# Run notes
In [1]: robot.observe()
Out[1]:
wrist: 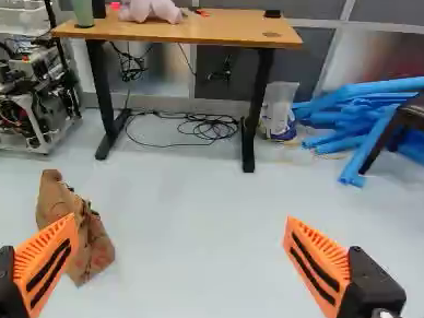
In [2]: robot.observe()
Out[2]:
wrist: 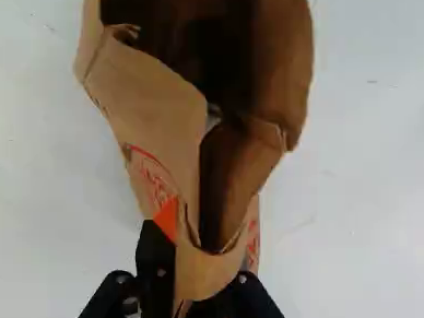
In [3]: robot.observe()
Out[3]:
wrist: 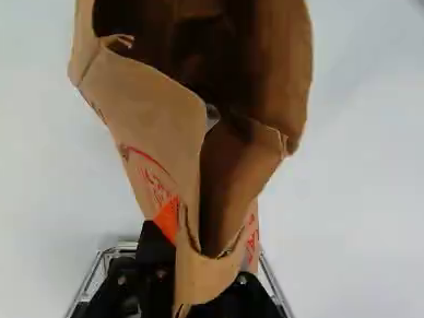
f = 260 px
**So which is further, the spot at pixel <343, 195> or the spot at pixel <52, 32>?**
spot at pixel <343, 195>

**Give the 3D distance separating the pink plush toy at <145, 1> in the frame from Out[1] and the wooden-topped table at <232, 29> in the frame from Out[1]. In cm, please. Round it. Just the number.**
40

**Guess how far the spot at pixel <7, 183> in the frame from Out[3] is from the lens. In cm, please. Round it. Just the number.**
81

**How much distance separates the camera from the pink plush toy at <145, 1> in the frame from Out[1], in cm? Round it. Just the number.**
114

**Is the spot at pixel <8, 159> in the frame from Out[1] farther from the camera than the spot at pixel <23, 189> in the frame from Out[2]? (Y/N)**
Y

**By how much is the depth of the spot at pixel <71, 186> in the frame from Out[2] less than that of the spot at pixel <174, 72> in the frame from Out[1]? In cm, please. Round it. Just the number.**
137

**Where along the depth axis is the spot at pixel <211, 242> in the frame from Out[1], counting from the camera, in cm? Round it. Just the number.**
114

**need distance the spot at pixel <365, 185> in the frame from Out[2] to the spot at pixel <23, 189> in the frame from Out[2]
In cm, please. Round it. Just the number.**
58

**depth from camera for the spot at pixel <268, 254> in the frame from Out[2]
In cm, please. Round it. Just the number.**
50

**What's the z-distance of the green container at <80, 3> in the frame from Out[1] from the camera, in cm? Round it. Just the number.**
104

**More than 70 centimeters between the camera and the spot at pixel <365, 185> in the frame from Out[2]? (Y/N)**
N

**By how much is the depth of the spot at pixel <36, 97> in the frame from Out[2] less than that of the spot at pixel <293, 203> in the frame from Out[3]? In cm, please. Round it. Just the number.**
58

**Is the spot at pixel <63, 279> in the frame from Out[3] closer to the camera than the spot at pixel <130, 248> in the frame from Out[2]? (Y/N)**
N

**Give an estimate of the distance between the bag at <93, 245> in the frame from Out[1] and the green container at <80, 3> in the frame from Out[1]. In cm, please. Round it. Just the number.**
97

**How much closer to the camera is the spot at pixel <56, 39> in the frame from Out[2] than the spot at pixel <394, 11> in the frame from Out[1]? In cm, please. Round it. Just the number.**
120

